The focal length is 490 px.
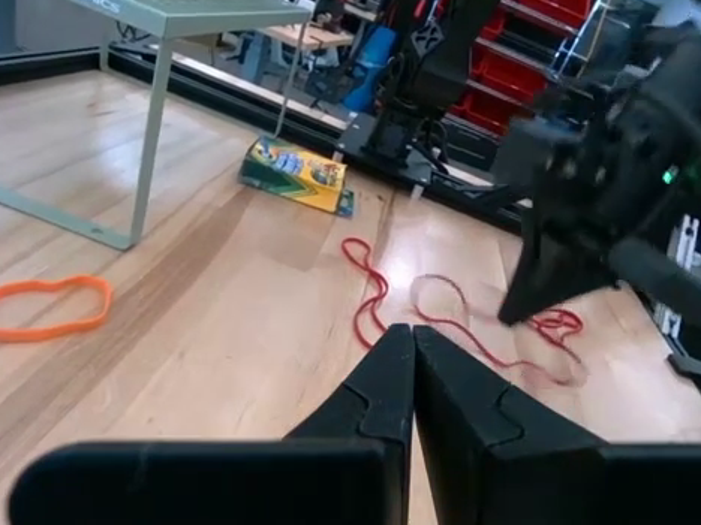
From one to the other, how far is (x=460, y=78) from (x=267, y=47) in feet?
7.901

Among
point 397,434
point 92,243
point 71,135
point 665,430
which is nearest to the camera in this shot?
point 397,434

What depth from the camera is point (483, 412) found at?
2.56 inches

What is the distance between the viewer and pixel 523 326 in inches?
16.89

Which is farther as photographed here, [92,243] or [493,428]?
[92,243]

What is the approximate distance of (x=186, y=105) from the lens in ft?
1.947

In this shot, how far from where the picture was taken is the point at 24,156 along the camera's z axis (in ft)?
1.255

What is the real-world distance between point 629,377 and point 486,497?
17.12 inches

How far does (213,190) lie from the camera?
1.448ft

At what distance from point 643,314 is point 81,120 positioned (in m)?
0.632

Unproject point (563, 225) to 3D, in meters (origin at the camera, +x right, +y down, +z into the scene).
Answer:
(0.129, -0.023, 0.289)

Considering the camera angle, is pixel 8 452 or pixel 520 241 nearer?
pixel 8 452

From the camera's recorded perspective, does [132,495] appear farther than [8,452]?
No

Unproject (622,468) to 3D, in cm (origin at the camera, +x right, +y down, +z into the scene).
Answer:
(2.0, 1.5, 3.4)

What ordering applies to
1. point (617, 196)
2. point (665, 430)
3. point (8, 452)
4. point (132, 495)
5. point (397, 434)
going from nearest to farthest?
point (132, 495)
point (397, 434)
point (8, 452)
point (617, 196)
point (665, 430)

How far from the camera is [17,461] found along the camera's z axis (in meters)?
0.197

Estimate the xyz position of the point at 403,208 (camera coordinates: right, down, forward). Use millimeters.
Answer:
(62, -62, 557)

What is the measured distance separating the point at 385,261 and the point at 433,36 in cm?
26.0

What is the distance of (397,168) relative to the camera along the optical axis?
60.2cm

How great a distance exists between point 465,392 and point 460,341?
314 millimetres

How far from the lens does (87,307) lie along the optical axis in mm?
277

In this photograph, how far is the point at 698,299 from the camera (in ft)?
0.776

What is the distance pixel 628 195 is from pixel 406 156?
1.251ft
